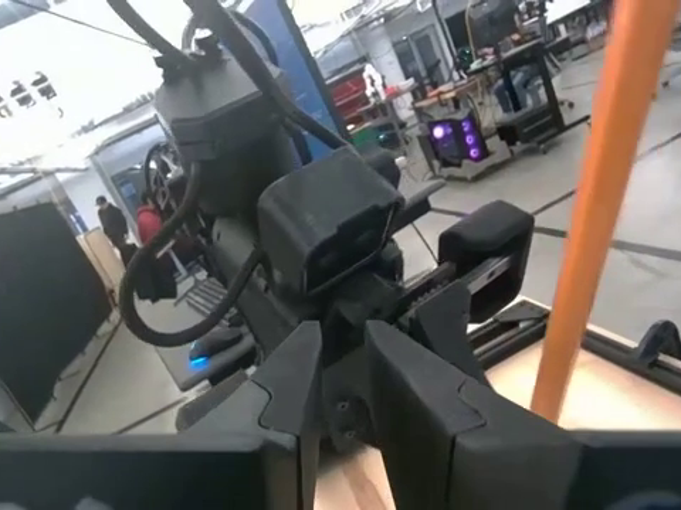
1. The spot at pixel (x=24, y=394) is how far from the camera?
The spot at pixel (x=24, y=394) has a depth from the camera of 362.1 cm.
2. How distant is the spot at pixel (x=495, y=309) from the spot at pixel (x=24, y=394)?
Taking depth into account, the spot at pixel (x=24, y=394) and the spot at pixel (x=495, y=309) are 448.8 cm apart.
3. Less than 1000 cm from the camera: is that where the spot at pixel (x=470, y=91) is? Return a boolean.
True
